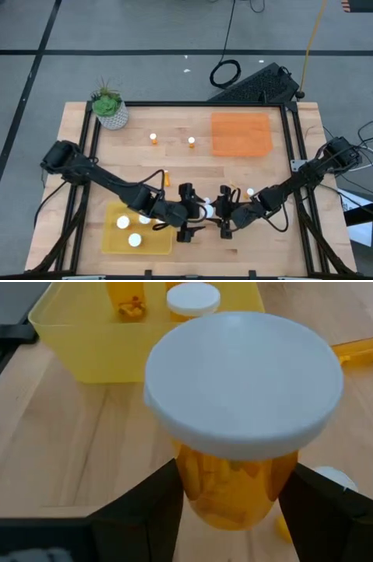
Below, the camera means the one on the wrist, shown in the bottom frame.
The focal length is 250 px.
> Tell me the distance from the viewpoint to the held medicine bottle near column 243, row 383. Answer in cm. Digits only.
5.4
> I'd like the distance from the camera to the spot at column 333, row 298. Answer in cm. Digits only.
33.0
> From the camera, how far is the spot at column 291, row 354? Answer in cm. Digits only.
5.8
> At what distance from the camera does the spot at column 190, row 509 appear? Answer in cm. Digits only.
17.1
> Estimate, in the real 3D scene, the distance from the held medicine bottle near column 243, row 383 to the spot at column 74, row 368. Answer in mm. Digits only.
214
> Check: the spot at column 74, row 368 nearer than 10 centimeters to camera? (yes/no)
no
